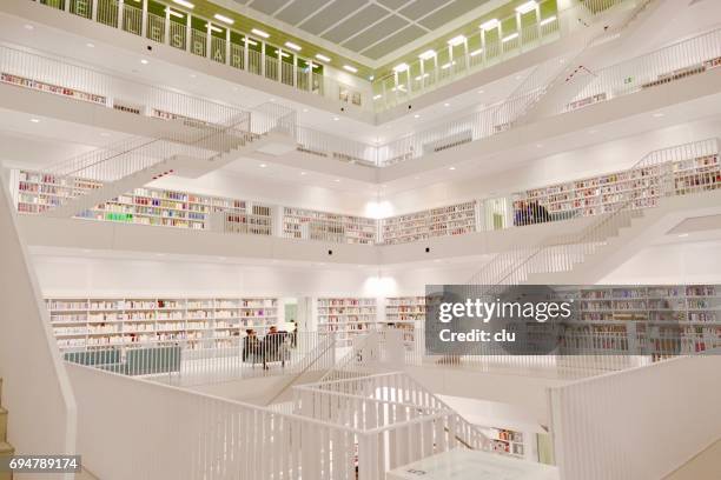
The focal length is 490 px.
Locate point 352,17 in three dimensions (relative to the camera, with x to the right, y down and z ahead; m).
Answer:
(-0.27, -7.92, 17.48)

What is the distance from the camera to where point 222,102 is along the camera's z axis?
17.0 meters

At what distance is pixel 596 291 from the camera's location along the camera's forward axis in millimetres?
13219

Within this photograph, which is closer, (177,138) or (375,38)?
(177,138)

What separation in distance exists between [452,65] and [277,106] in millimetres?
6523

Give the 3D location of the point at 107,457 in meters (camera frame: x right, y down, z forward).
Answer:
(-2.22, 1.91, 4.34)

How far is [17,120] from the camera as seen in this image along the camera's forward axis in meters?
11.7

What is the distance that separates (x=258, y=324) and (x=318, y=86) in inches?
352

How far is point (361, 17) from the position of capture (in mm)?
17484

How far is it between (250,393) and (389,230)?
10.9 metres

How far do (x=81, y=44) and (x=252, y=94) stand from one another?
501cm

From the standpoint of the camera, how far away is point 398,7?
16.9 meters

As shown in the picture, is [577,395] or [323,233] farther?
[323,233]

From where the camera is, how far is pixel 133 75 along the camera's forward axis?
48.8 ft

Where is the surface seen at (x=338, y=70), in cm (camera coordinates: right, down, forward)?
(-90, -705, 2041)

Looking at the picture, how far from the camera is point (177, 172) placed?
13.1m

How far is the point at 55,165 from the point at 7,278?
39.1 ft

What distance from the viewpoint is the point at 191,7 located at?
16312 mm

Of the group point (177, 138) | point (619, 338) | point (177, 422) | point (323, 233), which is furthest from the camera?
point (323, 233)

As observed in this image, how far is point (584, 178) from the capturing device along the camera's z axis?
47.6 feet

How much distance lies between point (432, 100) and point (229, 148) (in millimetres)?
7394

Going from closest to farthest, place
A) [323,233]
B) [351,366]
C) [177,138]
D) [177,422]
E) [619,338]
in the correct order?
[177,422]
[619,338]
[351,366]
[177,138]
[323,233]

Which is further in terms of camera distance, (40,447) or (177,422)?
(177,422)
